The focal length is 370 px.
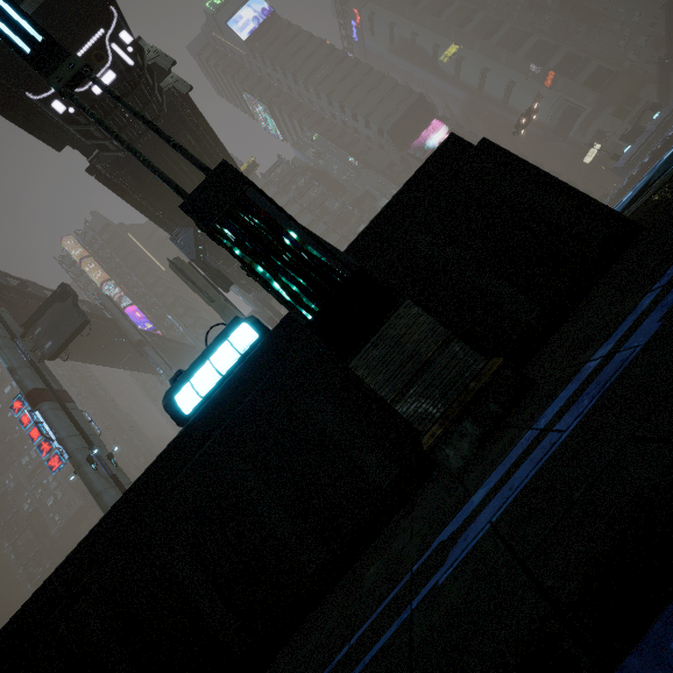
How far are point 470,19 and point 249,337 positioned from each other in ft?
319

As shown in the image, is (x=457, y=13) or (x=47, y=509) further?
(x=457, y=13)

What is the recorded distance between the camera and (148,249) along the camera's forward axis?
74335mm

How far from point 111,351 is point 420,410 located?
153 feet

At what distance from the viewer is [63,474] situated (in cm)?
6275

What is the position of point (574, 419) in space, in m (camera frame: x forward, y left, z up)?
(1.37, -0.86, -0.30)

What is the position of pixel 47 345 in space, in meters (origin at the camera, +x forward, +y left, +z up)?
(22.13, 17.36, -0.49)

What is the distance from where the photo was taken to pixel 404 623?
1318mm

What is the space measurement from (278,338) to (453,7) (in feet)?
328

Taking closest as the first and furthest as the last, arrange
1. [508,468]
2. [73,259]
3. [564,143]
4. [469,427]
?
[508,468] < [469,427] < [73,259] < [564,143]

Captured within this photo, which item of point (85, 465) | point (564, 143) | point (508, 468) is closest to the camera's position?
point (508, 468)

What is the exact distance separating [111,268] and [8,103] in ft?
221

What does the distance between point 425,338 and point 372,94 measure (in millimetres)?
73730

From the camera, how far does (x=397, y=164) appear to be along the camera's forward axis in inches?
2591

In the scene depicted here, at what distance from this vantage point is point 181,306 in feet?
215

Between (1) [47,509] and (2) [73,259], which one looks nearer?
(1) [47,509]

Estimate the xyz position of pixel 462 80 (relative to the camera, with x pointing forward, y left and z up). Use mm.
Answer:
(77872, -26814, 54459)

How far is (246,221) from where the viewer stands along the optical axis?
352cm

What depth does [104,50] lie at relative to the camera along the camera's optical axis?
1152cm

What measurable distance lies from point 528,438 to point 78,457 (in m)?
22.6

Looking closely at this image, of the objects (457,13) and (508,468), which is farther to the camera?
(457,13)

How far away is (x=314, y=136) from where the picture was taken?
6851 cm

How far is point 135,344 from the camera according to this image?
37.4m
